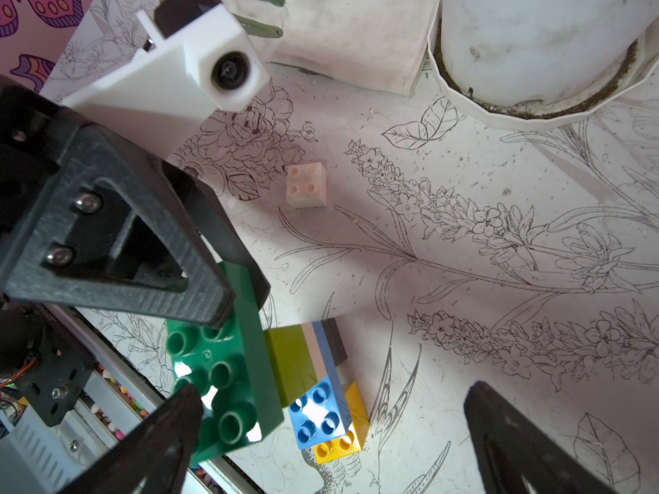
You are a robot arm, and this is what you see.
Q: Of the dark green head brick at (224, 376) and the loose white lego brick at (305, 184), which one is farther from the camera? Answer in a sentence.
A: Between the dark green head brick at (224, 376) and the loose white lego brick at (305, 184), the one that lies farther from the camera is the loose white lego brick.
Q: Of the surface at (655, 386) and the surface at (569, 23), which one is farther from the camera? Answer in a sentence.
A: Between the surface at (655, 386) and the surface at (569, 23), the one that lies farther from the camera is the surface at (655, 386).
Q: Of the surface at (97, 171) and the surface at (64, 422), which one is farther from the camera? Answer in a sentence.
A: Between the surface at (97, 171) and the surface at (64, 422), the one that lies farther from the camera is the surface at (64, 422).
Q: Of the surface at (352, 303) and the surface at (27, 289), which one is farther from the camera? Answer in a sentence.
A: Between the surface at (352, 303) and the surface at (27, 289), the one that lies farther from the camera is the surface at (352, 303).
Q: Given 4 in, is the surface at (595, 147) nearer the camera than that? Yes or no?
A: no
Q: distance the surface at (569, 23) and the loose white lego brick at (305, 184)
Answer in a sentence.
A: The loose white lego brick at (305, 184) lies at a distance from the surface at (569, 23) of about 7.5 in.
